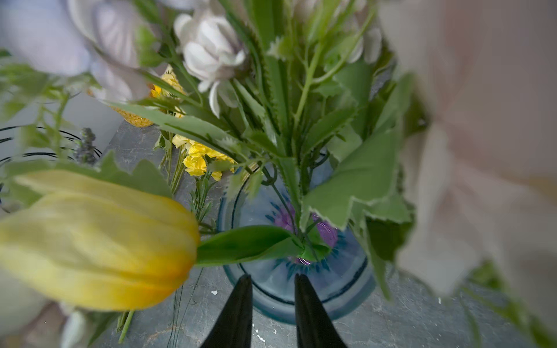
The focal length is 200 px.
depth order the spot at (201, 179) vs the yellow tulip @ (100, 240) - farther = spot at (201, 179)
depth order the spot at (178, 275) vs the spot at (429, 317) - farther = spot at (429, 317)
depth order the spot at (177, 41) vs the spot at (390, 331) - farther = spot at (390, 331)
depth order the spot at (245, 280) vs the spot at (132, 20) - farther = spot at (245, 280)
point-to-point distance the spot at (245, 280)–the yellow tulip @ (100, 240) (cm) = 5.8
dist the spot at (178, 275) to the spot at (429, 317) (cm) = 32.7
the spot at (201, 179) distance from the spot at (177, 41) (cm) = 35.9
